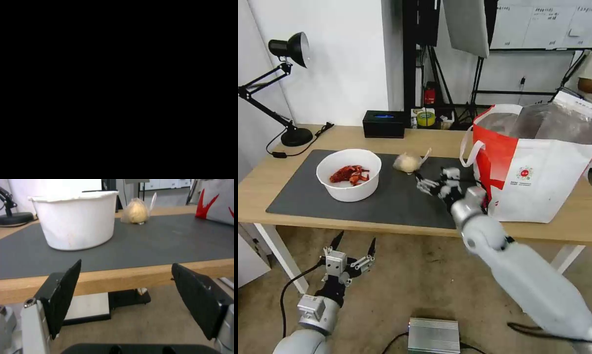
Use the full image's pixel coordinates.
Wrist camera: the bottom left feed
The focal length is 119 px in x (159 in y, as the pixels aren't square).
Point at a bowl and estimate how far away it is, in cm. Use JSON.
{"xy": [75, 220], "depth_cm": 25.2}
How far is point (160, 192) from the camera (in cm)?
290.8
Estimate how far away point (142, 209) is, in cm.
45.0
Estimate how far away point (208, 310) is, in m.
0.079
